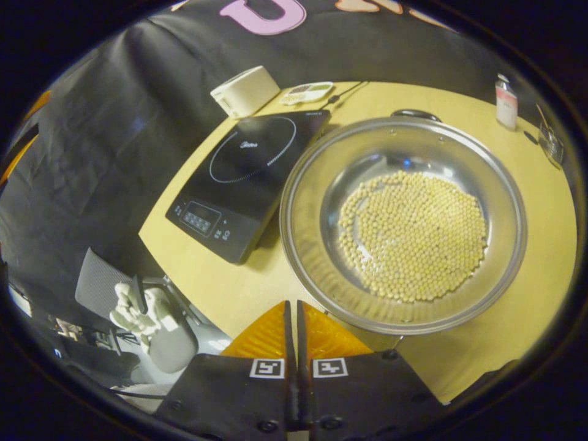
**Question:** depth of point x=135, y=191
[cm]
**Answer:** I'd estimate 67.4cm.

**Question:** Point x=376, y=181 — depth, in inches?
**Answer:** 9.9in from the camera.

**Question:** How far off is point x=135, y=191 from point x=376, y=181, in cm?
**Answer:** My estimate is 94.8cm.

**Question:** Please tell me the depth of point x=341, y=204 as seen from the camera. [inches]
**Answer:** It's 10.1in away.

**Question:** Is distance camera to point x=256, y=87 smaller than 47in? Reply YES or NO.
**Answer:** YES

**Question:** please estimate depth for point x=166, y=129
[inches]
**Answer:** Around 26.4in.

